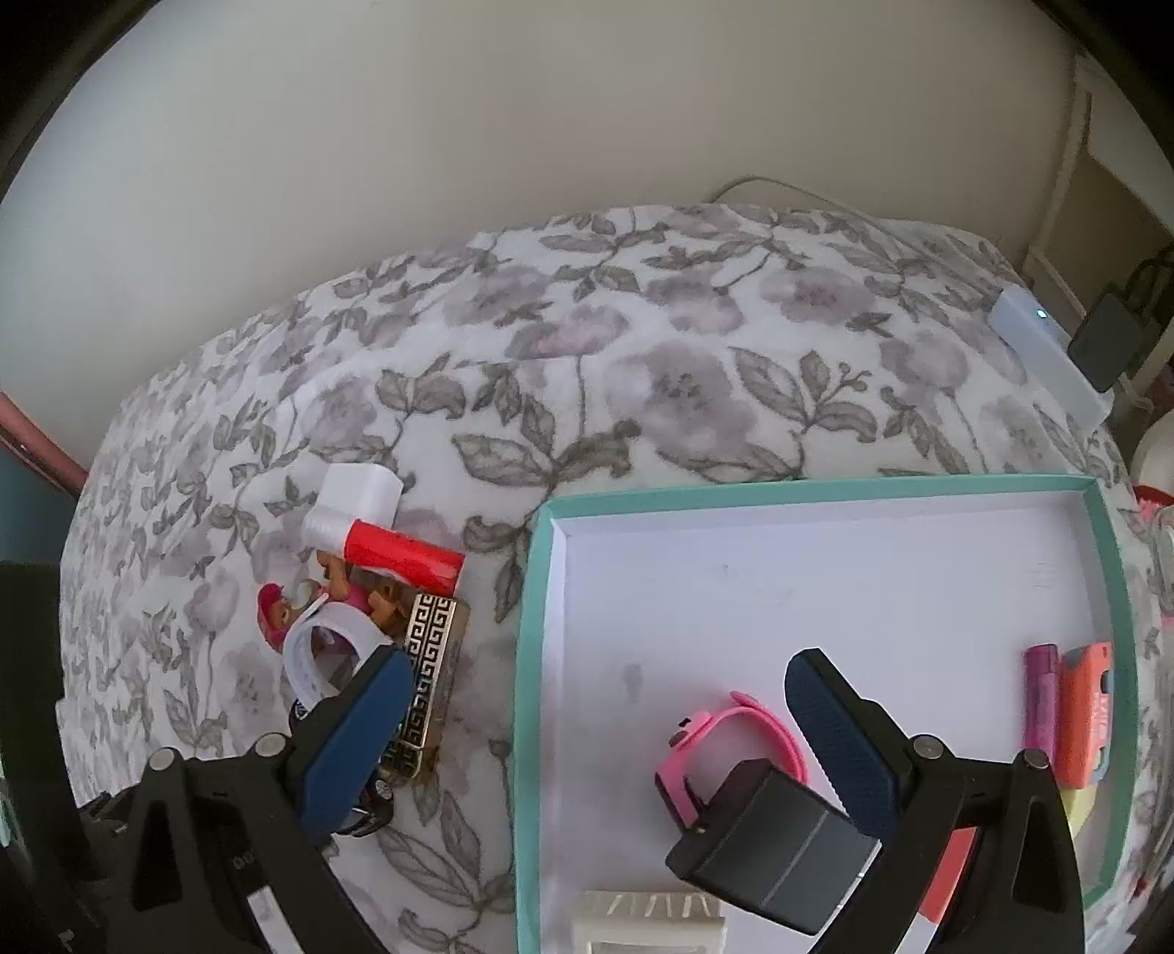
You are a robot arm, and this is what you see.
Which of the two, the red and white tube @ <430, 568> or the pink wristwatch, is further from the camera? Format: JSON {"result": "red and white tube"}
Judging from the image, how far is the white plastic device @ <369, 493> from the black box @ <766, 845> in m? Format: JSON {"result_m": 0.211}
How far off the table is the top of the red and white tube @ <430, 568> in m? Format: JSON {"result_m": 0.043}
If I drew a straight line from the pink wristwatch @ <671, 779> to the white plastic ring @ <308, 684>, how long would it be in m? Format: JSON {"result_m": 0.151}
